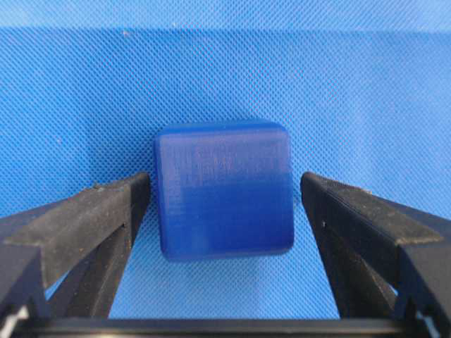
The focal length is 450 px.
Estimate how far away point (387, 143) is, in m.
0.178
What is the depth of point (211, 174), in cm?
13.6
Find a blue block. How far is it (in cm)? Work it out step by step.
Pixel: (225, 190)
Opposite edges: (157, 195), (293, 184)
Apparent size = √((293 - 157)² + (195 - 184)²) = 136 px
Real size ≈ 4.2 cm
Depth = focal length · real size / apparent size = 450 · 4.2 / 136 = 13.9 cm
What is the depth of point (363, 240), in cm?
11.1
